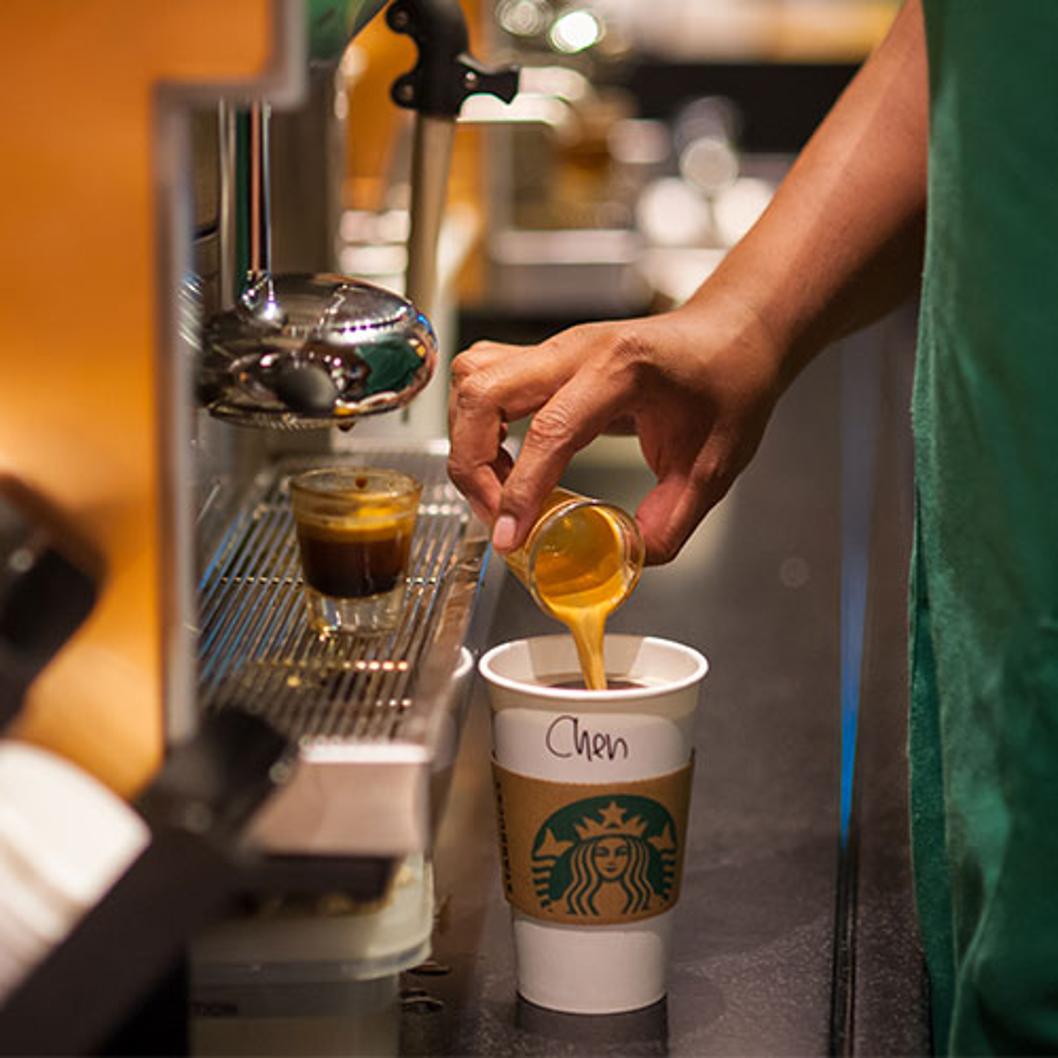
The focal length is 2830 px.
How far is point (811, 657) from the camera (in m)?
1.58
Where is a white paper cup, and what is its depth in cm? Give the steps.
Position in the image: (593, 813)
Opposite edges: (593, 1012), (610, 635)
Size in the image = sqrt((610 - 593)^2 + (1012 - 635)^2) = 377 px
Real size ≈ 14.4 cm
Distance from the camera = focal length * real size / size in the image = 2830 * 14.4 / 377 = 108.1 cm
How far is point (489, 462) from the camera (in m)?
1.25
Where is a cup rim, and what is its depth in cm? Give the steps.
Position in the image: (593, 692)
Opposite edges: (479, 671), (707, 671)
Size in the image = 707 - 479 = 228 px
Real size ≈ 8.9 cm
Distance from the camera = focal length * real size / size in the image = 2830 * 8.9 / 228 = 110.5 cm
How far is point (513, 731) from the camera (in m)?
1.07
